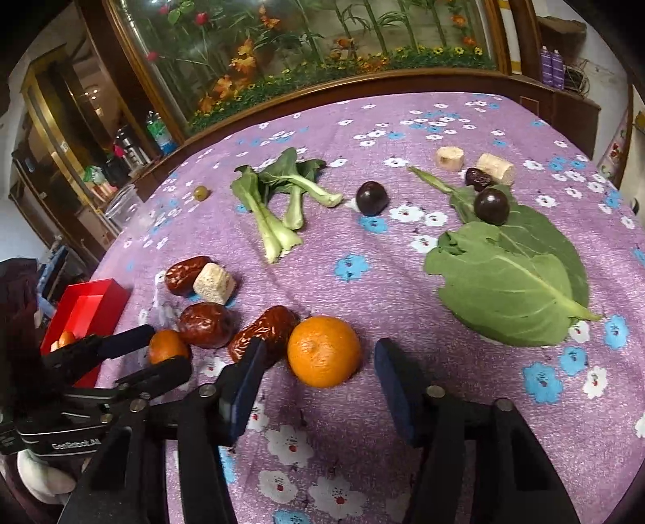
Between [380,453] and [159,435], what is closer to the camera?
[159,435]

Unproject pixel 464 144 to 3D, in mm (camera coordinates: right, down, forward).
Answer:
(174, -161, 227)

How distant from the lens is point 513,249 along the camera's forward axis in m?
0.12

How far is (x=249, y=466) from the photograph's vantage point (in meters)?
0.10

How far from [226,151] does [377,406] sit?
546 millimetres

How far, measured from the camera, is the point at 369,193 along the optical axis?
181 mm

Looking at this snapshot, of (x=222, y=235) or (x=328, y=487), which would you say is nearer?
(x=328, y=487)

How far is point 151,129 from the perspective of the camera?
100.6cm

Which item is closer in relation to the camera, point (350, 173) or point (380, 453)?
point (380, 453)

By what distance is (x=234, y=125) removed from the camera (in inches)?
41.64

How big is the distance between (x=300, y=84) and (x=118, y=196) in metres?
1.03

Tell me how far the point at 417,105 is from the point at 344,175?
268 mm

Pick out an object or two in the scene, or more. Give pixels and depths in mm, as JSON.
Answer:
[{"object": "big green leaf", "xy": [511, 282], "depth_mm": 110}]

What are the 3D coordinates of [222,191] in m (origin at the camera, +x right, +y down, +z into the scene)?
(-0.138, -0.124, 0.321)

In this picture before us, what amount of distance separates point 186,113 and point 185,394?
156.1 cm

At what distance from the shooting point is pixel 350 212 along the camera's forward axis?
0.20 m

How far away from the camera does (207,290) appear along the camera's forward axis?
0.17 metres

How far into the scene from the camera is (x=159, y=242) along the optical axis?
0.997 feet
